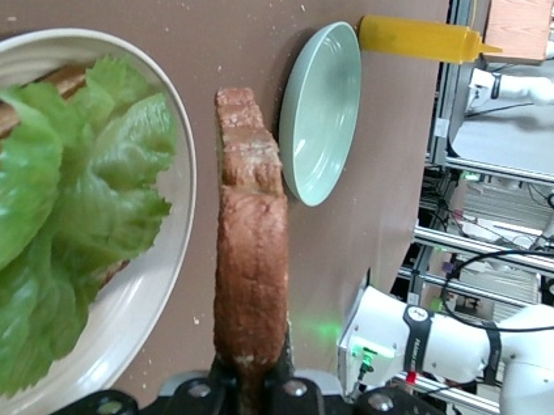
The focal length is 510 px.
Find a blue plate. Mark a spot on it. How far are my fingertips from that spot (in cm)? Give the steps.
Where the fingertips would meet: pixel (257, 349), depth ≈ 16.4 cm
Blue plate: pixel (320, 105), depth ≈ 58.5 cm
Ahead = object depth − fingertip depth = 58.5 − 16.4 = 42.1 cm
Right of the fingertips ≈ 4.6 cm
Down from the fingertips ≈ -12.3 cm
Straight-line distance = √(ahead² + right² + down²) = √(42.1² + 4.6² + (-12.3)²) = 44.1 cm
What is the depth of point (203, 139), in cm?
38.0
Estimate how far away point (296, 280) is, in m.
0.647
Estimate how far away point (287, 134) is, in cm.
49.6
